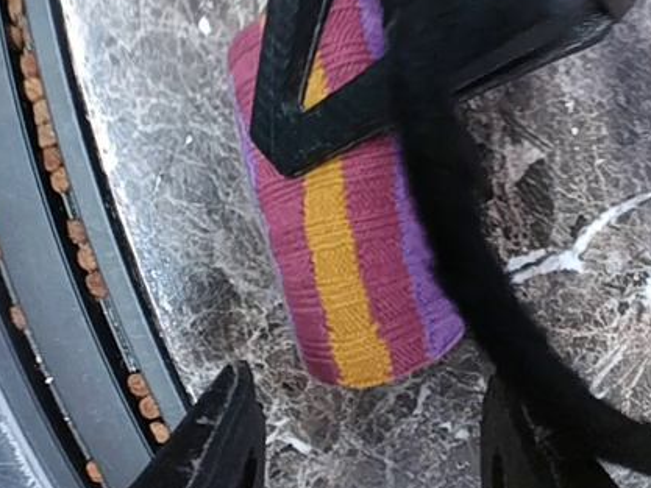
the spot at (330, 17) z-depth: 4.3 inches.
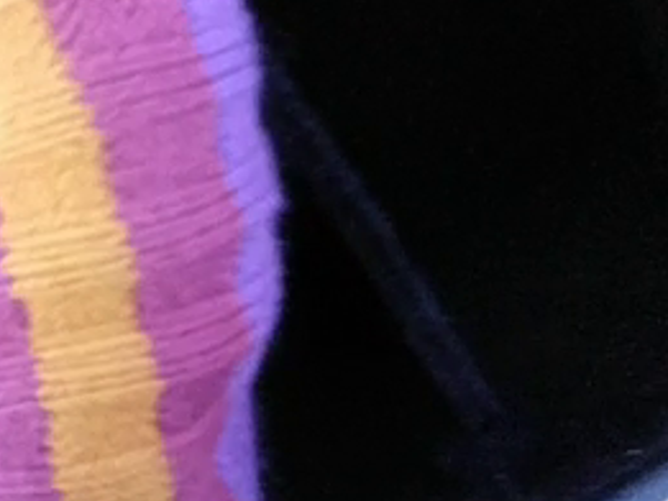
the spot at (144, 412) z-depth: 3.0 inches.
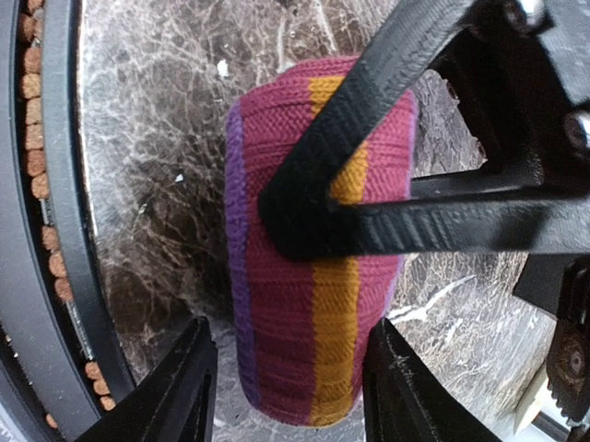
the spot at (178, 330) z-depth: 3.8 inches.
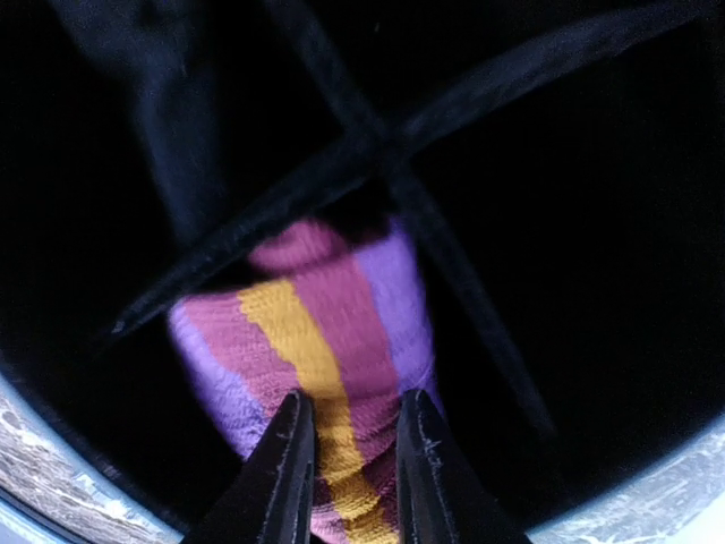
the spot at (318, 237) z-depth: 2.6 inches.
